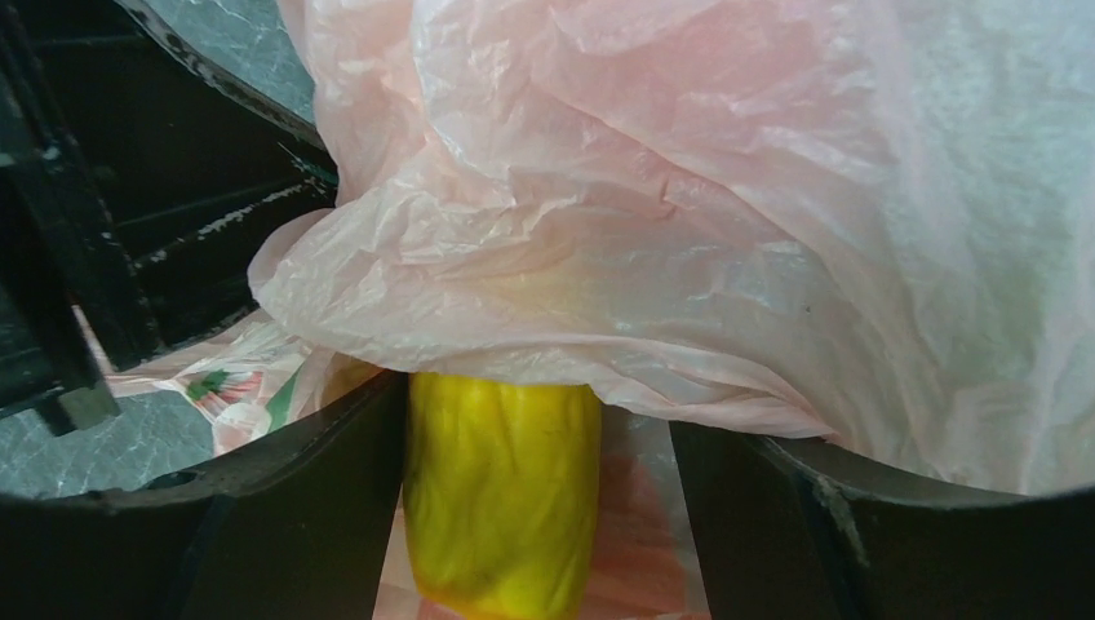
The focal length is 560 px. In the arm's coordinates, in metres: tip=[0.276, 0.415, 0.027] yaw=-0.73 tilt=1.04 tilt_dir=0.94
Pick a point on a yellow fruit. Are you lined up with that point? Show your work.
Yellow fruit: at (505, 504)
Going straight down, the gripper lands at: (540, 376)
Error right in the image: about 0.000 m
Error up in the image: about -0.027 m
Image right, in the arm's axes = (cos(yaw), sin(yaw)) = (cos(-0.73), sin(-0.73)) = (0.745, -0.667)
Image up, in the arm's axes = (-sin(yaw), cos(yaw)) = (0.667, 0.745)
Move = error right * image right + error up * image up = 0.000 * (0.745, -0.667) + (-0.027) * (0.667, 0.745) = (-0.018, -0.020) m
New position = tip + move = (0.276, 0.415) + (-0.018, -0.020) = (0.258, 0.395) m
Length of the move = sqrt((-0.018)^2 + (-0.020)^2) = 0.027 m
Lined up (within 0.02 m)? 0.027 >= 0.02, so no
